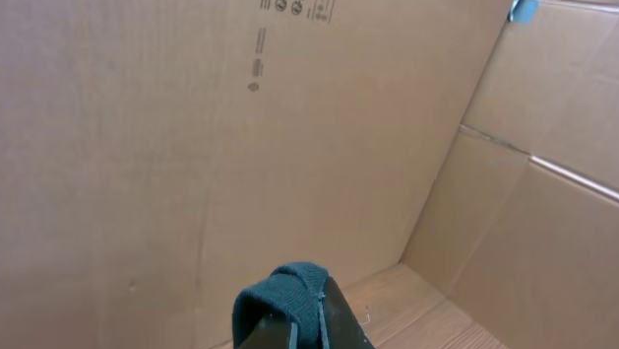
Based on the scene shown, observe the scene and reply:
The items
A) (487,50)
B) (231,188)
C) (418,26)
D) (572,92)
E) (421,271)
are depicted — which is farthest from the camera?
(421,271)

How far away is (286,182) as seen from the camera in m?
0.540

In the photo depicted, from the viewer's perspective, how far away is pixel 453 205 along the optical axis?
2.877 ft

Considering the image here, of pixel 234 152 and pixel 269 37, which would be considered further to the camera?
pixel 234 152

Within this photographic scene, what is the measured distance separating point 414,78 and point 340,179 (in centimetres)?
24.1

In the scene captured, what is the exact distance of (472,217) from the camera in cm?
83.7

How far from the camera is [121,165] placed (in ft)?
1.181

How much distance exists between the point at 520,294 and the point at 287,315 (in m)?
0.914

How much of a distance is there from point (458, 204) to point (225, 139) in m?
0.690

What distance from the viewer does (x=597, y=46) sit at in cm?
60.2

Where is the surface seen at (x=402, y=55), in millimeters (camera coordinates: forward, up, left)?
(558, 207, -162)

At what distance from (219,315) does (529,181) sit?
73.0cm

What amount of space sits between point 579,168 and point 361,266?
543mm

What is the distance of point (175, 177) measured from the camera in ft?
1.343

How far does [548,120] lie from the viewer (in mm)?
678

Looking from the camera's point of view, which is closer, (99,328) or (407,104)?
(99,328)

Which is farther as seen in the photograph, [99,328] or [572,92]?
[572,92]

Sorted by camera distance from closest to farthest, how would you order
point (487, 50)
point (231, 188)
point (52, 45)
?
point (52, 45) < point (231, 188) < point (487, 50)

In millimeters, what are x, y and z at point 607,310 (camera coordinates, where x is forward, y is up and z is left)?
(646, -277, -610)

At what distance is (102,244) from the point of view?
15.47 inches

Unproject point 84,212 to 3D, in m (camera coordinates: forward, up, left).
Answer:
(0.360, -0.043, 0.255)

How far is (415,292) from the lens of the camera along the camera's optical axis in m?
0.925

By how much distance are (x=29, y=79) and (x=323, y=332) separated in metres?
0.346
